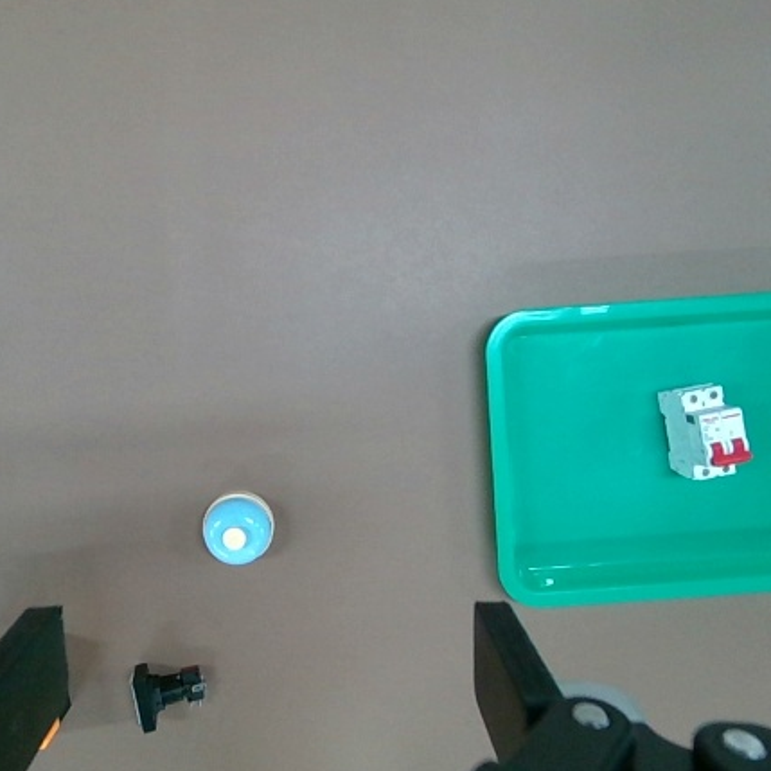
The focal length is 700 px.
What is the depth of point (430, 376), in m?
0.628
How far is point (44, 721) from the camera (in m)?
0.139
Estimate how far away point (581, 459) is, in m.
0.630
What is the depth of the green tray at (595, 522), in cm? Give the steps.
Actual size ~ 26.2 cm
Opposite edges: (673, 301), (692, 595)
Size in pixels = sqrt((692 - 673)**2 + (595 - 301)**2) = 295 px
Depth = focal length * actual size / size in pixels = 700 * 26.2 / 295 = 62.2 cm
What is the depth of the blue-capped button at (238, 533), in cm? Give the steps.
Actual size ~ 6.0 cm
Opposite edges: (238, 493), (238, 563)
Size in pixels = 563 - 493 = 70 px
Depth = focal length * actual size / size in pixels = 700 * 6.0 / 70 = 60.0 cm
